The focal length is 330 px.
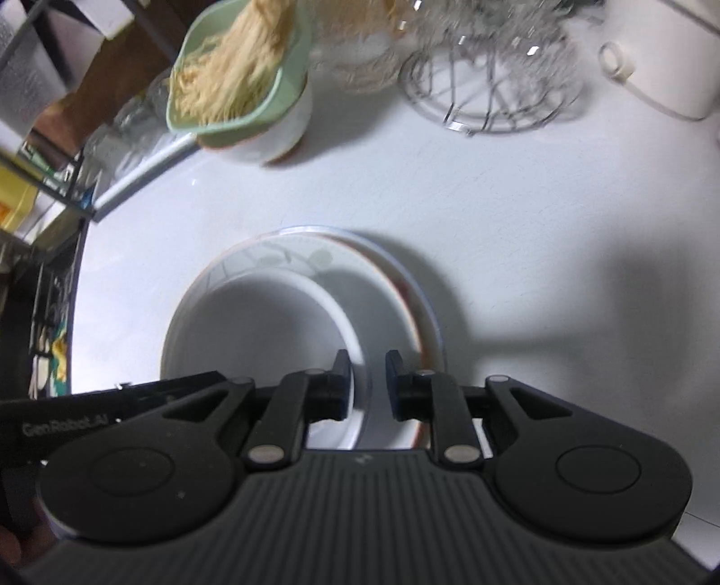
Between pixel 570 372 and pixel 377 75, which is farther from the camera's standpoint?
pixel 377 75

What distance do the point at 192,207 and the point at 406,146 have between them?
23.3 cm

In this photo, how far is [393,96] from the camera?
11.87 inches

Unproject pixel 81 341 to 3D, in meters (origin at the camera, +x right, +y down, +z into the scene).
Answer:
(-0.382, 0.088, 0.322)

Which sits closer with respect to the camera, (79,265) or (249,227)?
(249,227)

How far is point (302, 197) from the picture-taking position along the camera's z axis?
11.24 inches

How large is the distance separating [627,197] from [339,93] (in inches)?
11.84

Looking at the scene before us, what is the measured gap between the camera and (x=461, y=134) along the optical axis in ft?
0.871

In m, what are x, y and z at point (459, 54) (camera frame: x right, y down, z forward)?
(0.105, -0.247, 0.301)

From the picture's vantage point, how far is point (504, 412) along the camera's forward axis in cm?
7.2

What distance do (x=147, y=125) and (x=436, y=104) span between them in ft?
1.232

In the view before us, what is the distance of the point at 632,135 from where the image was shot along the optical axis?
0.221 metres

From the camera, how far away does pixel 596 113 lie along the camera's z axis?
0.780ft

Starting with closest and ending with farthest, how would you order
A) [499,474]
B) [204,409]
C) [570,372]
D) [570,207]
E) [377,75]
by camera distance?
[499,474] < [204,409] < [570,372] < [570,207] < [377,75]

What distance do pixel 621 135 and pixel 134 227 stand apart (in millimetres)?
556

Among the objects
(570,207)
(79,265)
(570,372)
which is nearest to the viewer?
(570,372)

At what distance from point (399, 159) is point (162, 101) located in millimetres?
321

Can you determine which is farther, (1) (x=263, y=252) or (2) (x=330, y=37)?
(2) (x=330, y=37)

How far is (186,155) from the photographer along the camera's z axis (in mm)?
361

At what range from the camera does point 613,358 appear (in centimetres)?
17.6

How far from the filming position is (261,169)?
1.027 feet

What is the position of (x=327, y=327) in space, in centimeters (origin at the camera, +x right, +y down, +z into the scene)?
(-2.0, 2.9, 18.2)

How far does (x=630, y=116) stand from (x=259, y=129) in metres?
0.353
